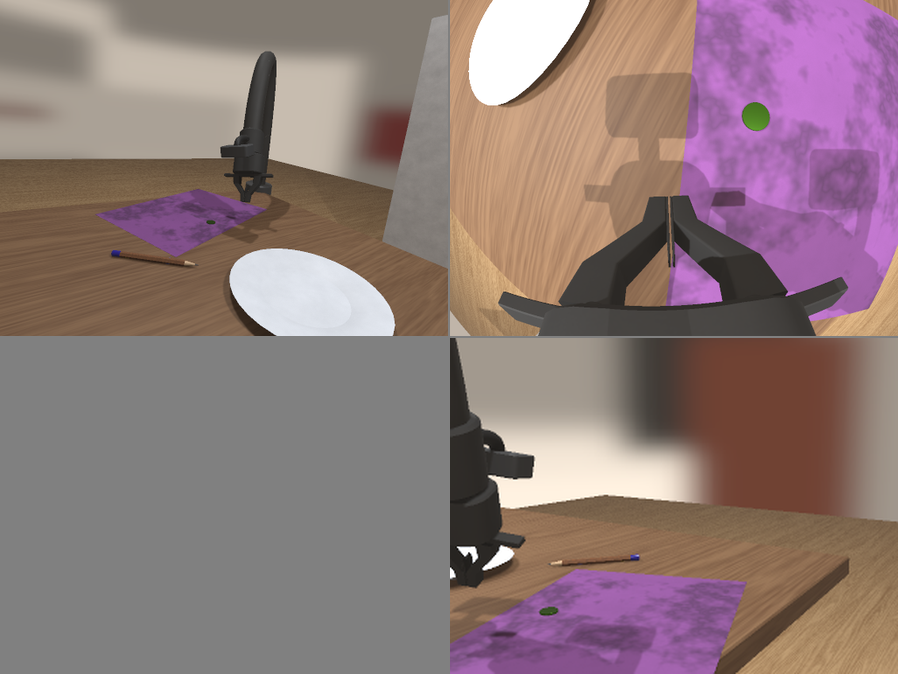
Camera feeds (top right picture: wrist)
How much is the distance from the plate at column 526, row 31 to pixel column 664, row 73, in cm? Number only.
16.6
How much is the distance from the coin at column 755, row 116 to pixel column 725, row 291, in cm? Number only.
11.3
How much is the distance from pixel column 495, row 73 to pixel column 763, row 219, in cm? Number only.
29.6
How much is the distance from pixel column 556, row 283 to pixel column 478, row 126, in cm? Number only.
20.6
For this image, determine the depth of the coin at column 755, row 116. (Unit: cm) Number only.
13.5
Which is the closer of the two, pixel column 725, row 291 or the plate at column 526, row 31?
pixel column 725, row 291
